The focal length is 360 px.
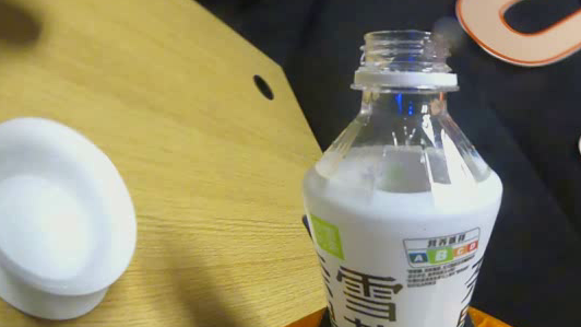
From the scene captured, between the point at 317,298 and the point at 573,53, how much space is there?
57.1 centimetres

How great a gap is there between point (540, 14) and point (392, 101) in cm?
63.5

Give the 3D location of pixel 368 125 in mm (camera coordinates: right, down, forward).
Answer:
(21, -12, 93)

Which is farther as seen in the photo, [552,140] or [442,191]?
[552,140]

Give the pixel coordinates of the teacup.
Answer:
[47, 224]

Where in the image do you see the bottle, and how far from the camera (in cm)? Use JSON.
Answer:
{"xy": [402, 241], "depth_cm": 7.7}

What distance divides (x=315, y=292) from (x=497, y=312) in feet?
0.899

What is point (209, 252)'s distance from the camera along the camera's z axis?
29.2cm

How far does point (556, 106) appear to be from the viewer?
0.409 meters

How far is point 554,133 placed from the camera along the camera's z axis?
1.328ft

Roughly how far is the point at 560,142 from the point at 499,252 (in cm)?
20.7

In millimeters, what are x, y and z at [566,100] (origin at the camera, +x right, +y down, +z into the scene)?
(407, -113, 401)

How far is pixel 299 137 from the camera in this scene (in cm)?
62.9

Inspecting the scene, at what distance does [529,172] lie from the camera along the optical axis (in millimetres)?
418

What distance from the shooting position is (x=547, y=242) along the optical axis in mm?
373

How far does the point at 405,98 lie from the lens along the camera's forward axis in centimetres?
8.7

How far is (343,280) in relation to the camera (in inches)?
3.65

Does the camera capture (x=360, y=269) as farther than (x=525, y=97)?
No

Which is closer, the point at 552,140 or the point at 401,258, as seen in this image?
the point at 401,258
